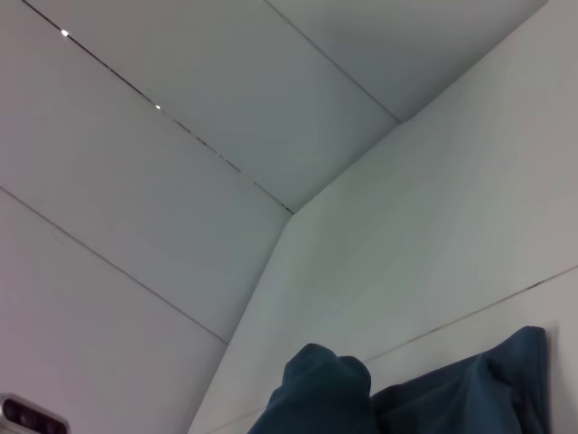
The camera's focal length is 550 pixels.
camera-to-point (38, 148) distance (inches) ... 42.3
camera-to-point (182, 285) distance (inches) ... 44.9
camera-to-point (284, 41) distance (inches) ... 41.9
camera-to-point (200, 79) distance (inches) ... 46.2
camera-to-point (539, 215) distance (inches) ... 20.0
